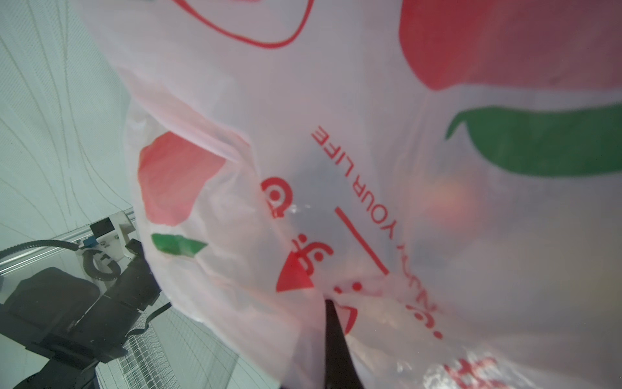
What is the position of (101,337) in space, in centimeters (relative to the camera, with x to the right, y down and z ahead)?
(-27.5, 17.5, 27.3)

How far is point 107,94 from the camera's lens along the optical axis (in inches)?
16.75

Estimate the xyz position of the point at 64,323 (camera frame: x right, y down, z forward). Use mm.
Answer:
(-303, 149, 257)

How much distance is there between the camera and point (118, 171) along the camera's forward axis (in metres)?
0.543

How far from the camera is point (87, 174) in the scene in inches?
19.79

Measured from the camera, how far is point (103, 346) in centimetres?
27.3

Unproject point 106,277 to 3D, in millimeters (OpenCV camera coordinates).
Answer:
(-296, 115, 300)

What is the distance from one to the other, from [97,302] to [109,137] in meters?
0.363

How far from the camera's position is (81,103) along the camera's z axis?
40.9 cm

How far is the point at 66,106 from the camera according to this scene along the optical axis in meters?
0.399

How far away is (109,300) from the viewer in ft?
0.941

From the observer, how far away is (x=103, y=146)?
48.2cm

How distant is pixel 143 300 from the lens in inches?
12.26
